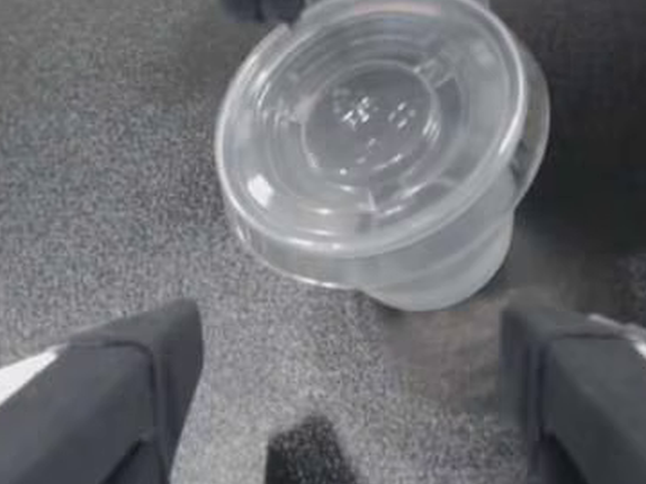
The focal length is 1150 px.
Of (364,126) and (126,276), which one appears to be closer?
(364,126)

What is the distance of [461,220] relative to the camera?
0.413 feet

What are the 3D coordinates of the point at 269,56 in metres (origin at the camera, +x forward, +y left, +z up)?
(0.140, 0.007, 0.022)

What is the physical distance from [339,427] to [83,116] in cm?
8.2

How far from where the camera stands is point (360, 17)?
0.457ft

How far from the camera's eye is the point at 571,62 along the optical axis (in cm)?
18.0

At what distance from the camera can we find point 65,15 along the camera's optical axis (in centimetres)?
22.5

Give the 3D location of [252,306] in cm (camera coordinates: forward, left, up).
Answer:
(17.8, 1.1, -1.0)

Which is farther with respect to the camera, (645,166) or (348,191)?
(645,166)

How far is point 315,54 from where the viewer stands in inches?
5.47

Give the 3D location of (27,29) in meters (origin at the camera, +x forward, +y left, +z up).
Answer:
(0.226, 0.057, 0.041)

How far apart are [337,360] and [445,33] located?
0.054 m

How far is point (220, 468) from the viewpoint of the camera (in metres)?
0.165

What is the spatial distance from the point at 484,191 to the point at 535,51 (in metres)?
0.065

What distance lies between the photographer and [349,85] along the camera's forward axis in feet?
0.448

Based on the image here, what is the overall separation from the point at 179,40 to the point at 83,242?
0.043 m

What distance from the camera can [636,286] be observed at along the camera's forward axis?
0.158 metres

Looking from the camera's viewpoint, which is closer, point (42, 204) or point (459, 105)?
point (459, 105)

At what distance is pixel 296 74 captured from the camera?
139 mm

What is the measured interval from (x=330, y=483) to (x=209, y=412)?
0.023 metres

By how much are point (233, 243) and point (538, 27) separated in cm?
6.0
